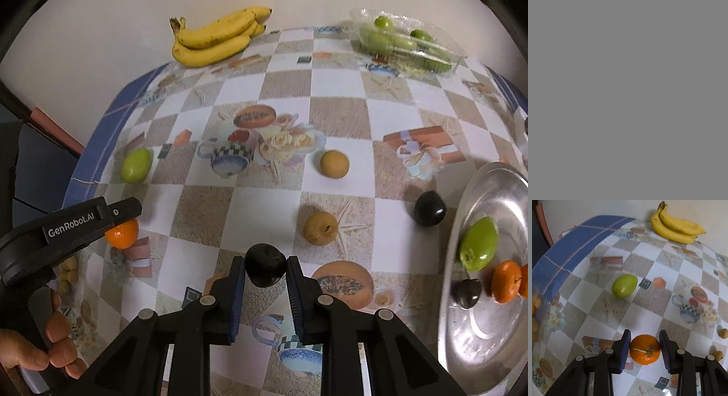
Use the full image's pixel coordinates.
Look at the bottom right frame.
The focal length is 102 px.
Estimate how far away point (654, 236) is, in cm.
28.8
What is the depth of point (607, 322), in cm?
17.6
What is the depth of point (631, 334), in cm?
17.5
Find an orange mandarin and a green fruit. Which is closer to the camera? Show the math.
Orange mandarin: at (645, 349), depth ≈ 9.7 cm
Green fruit: at (624, 287), depth ≈ 17.1 cm
Compare the depths: 9.7 < 17.1
Closer: orange mandarin
